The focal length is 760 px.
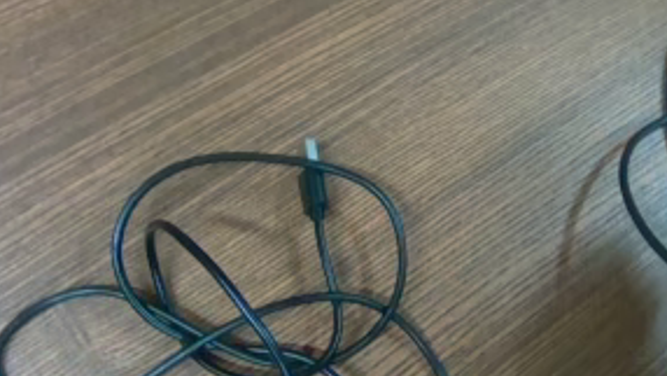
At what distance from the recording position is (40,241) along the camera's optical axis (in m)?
0.30

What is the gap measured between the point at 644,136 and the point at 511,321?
112 millimetres

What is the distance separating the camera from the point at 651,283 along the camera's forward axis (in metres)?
0.32

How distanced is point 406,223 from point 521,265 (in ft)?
0.17

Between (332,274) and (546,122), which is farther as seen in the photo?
(546,122)

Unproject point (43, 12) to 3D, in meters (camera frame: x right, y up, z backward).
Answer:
(-0.113, 0.070, -0.326)

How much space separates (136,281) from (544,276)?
0.531 ft

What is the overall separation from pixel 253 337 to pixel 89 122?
0.344ft

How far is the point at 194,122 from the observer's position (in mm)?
319

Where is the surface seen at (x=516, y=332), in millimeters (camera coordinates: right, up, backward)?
(76, -60, -307)

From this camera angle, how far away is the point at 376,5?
342 millimetres

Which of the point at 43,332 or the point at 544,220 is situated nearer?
the point at 43,332

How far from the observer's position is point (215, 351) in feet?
0.97

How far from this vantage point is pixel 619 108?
340mm

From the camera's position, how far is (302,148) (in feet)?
1.05

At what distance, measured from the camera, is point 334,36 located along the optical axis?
336 millimetres

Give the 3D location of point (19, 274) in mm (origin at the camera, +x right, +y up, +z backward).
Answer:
(-110, -31, -297)

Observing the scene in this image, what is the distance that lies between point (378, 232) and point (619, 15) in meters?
0.17

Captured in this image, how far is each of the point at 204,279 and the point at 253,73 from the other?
0.286 feet

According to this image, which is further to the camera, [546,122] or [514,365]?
[546,122]

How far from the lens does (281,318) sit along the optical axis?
301 millimetres
